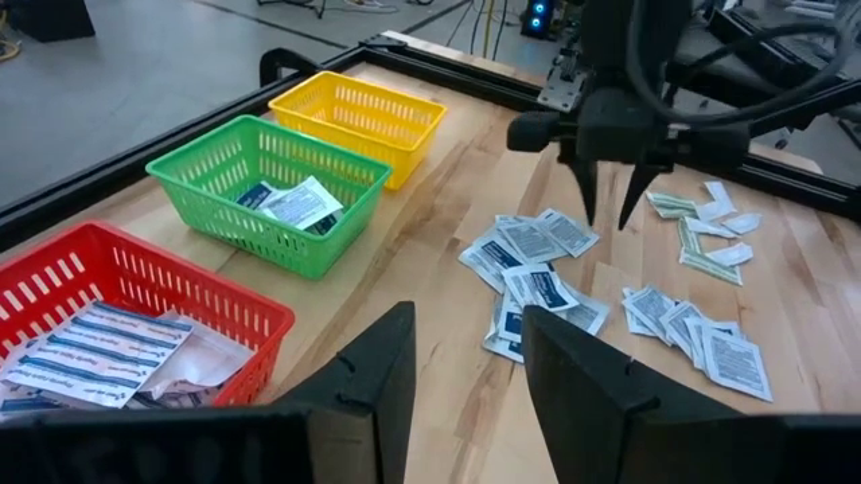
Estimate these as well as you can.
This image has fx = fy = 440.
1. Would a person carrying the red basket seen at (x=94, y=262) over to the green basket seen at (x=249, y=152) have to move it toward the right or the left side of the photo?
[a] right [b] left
[a]
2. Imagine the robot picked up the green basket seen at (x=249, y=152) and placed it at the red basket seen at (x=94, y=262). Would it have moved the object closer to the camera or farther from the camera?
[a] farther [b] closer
[b]
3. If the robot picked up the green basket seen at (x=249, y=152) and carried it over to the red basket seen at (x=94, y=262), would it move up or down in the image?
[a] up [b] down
[b]
